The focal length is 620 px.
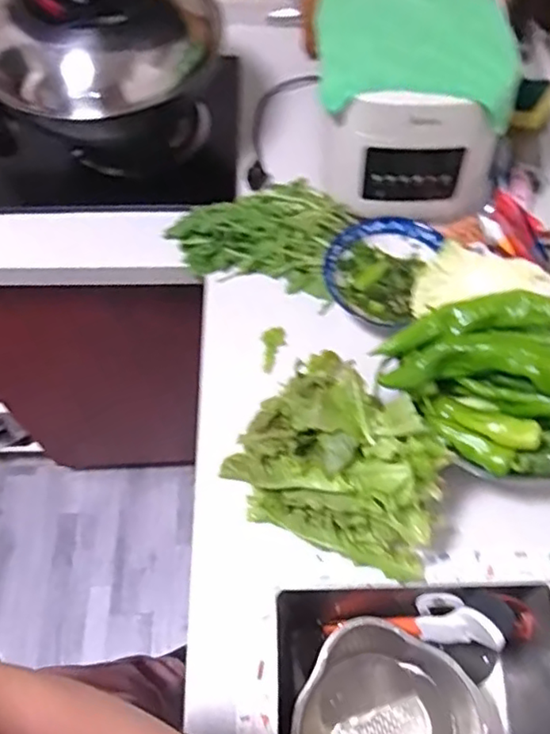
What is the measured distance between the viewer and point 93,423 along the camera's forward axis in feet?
4.491

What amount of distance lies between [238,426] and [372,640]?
31.8 centimetres

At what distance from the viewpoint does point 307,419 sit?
2.006 ft

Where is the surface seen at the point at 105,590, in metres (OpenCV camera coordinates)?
(-0.387, 0.513, 1.371)

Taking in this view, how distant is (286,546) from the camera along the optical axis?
67.5cm

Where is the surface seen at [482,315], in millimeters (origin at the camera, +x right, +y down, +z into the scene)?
(225, -51, 676)

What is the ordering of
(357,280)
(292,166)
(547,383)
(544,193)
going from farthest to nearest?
(292,166), (544,193), (357,280), (547,383)

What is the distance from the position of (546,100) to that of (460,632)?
2.537 feet

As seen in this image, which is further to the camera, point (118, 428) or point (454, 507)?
point (118, 428)

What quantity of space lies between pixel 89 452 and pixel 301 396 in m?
0.929

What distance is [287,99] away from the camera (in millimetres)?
1076

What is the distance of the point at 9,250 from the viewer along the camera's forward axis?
3.015 ft

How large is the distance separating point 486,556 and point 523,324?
0.846 feet

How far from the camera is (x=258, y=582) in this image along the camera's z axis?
657 mm

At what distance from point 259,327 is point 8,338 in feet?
1.756

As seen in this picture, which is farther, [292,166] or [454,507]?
[292,166]

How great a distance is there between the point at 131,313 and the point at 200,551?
469mm

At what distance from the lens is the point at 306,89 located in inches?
42.22

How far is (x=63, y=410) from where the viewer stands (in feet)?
4.382

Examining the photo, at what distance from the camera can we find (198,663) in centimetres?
61.9

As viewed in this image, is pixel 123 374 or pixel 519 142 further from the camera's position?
pixel 123 374

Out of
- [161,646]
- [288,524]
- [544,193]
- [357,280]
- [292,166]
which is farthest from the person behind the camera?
[161,646]

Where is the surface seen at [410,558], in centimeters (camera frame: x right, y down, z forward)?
(15.0, 21.1, 64.6)
